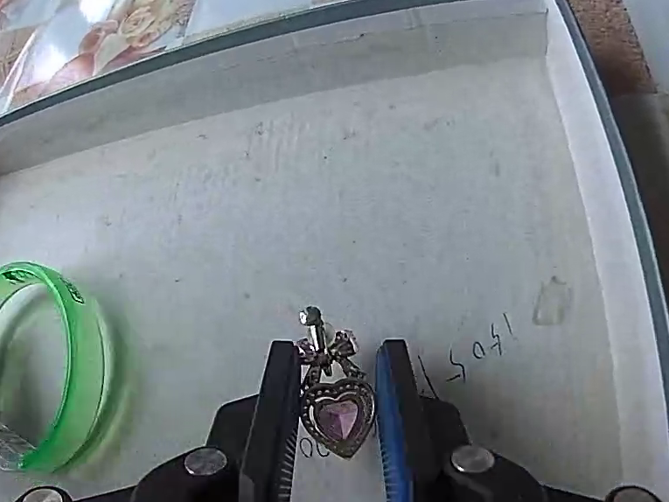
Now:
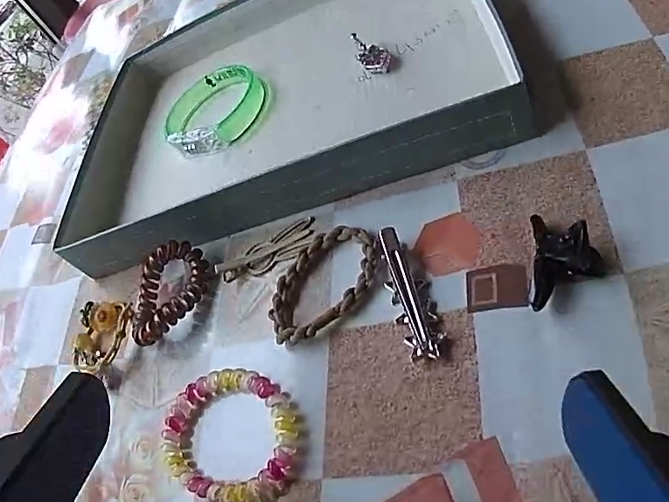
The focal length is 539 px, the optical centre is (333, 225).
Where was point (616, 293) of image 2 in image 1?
out of view
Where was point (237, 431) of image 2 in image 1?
out of view
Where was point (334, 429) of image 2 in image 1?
out of view
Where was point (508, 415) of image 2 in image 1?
out of view
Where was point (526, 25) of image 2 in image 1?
out of view
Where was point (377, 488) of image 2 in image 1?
out of view
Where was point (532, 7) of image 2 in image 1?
out of view
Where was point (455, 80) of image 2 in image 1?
out of view
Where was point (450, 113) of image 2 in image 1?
out of view
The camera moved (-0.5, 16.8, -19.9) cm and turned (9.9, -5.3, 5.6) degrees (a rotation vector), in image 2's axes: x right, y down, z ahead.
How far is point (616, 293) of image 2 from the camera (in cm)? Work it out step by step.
Same point in image 1: out of view, so can't triangulate
Estimated depth ≈ 18.8 cm
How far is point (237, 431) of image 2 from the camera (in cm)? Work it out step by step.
Same point in image 1: out of view, so can't triangulate
Estimated depth ≈ 22.6 cm
